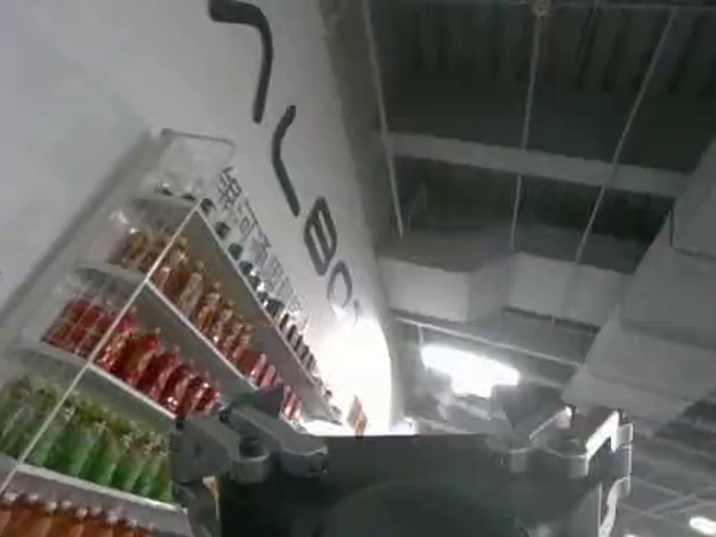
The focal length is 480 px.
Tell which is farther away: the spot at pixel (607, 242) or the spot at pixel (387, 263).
spot at pixel (387, 263)
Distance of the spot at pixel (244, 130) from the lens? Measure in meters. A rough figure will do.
2.7
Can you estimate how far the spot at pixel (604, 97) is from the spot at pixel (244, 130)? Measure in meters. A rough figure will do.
2.8
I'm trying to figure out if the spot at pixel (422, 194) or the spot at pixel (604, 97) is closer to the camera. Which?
spot at pixel (604, 97)
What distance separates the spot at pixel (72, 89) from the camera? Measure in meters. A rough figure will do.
1.7
